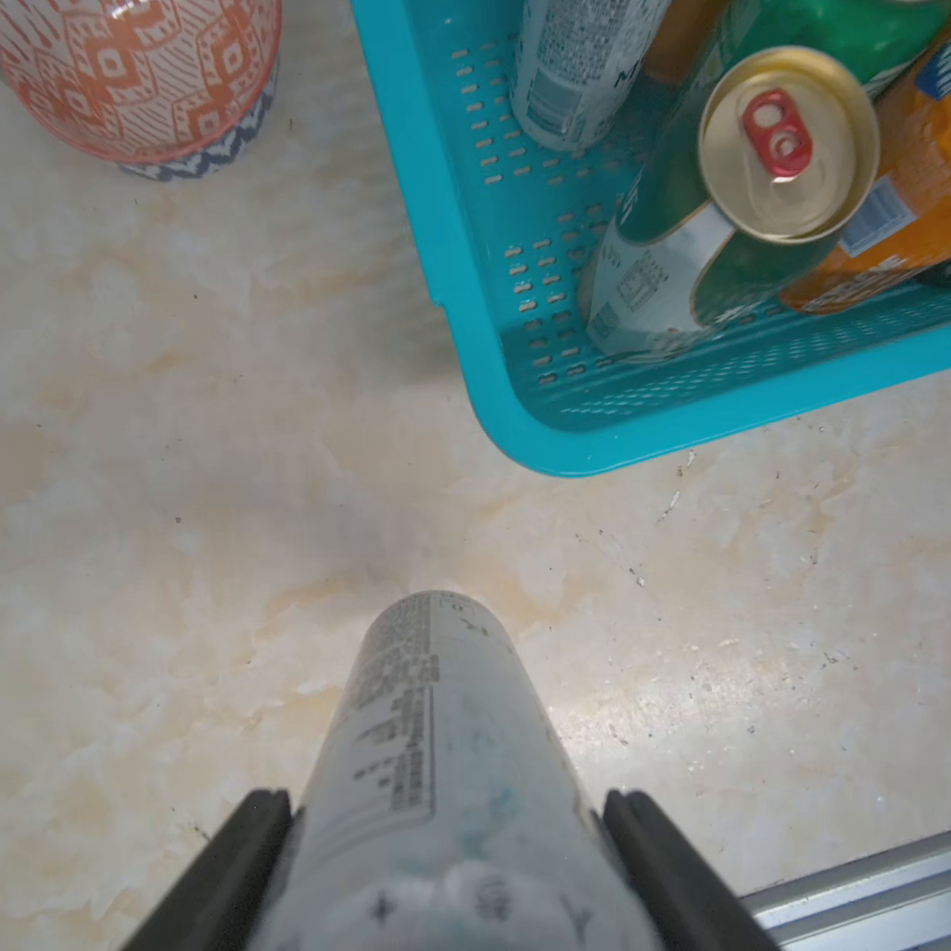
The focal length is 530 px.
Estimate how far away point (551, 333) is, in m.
0.270
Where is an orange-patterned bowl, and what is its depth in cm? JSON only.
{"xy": [146, 81], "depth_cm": 19.6}
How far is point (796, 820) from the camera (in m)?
0.271
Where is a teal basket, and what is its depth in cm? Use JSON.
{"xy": [510, 206], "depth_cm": 27.1}
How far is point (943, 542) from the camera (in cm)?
27.4
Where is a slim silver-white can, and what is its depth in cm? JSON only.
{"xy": [584, 41], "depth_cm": 20.8}
